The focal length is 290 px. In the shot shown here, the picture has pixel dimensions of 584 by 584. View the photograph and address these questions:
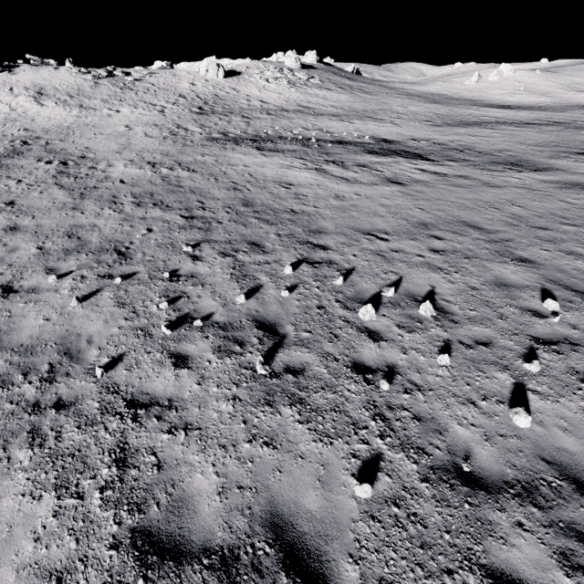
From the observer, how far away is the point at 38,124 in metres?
27.2

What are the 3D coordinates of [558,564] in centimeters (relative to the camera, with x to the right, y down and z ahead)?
(313, 320, 343)

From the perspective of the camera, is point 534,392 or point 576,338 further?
point 576,338

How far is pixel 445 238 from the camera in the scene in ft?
33.5

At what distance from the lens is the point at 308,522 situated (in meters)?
3.76

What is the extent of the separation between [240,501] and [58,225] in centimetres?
1194

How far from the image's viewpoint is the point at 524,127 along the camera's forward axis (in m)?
29.4

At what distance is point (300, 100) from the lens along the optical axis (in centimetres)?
4238

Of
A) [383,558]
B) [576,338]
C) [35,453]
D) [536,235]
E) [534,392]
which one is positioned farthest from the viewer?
[536,235]

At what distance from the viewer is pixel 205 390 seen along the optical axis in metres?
5.34

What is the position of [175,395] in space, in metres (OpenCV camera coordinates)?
(-2.09, 1.86, 5.25)

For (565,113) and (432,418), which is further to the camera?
(565,113)

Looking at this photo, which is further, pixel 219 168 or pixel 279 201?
pixel 219 168

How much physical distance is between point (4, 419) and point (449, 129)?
36.5m

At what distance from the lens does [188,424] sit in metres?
4.82

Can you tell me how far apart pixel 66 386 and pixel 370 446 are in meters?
5.51

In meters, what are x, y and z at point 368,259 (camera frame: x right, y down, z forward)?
(2.37, -1.01, 9.07)

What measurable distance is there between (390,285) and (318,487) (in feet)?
17.7

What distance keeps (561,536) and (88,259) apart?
1181 centimetres

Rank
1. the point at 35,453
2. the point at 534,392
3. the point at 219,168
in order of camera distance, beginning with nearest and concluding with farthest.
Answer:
the point at 35,453 < the point at 534,392 < the point at 219,168

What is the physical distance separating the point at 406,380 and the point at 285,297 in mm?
3448

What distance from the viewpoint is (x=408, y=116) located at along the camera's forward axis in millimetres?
35531

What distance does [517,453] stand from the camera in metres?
4.44
